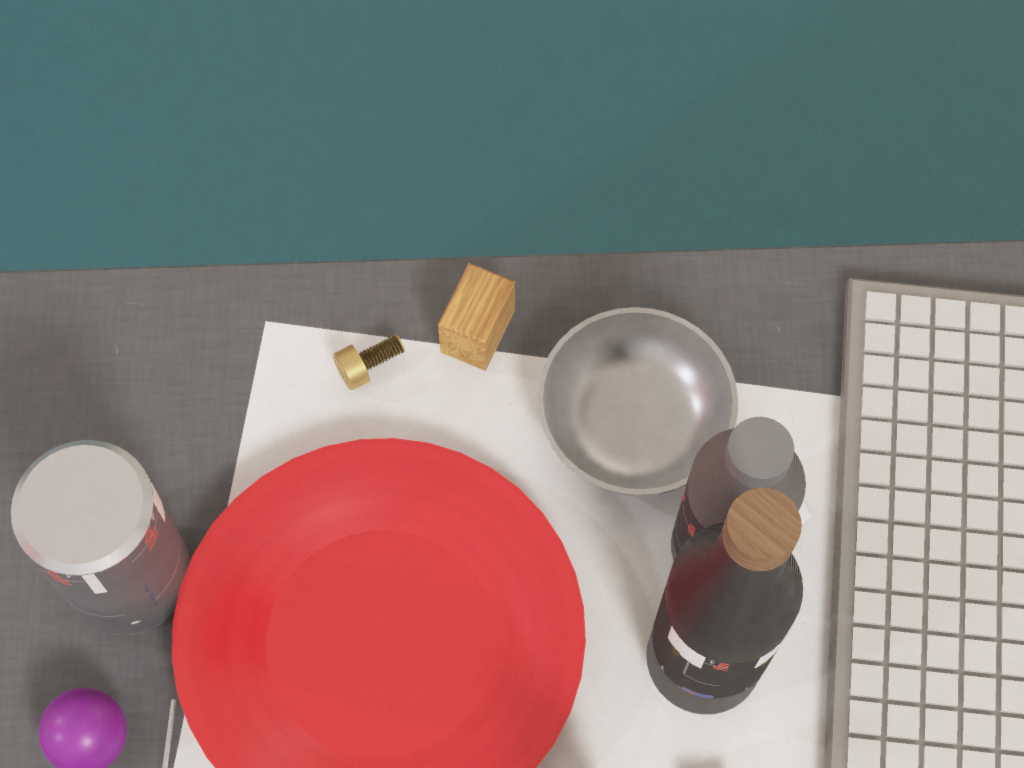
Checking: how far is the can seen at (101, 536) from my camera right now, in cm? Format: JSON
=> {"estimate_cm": 83.9}
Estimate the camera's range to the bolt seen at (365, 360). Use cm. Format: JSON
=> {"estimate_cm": 98.8}
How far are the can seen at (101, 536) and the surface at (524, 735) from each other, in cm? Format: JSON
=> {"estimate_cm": 23.3}
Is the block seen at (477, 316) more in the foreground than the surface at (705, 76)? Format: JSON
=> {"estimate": true}
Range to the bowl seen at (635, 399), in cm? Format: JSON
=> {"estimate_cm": 99.2}
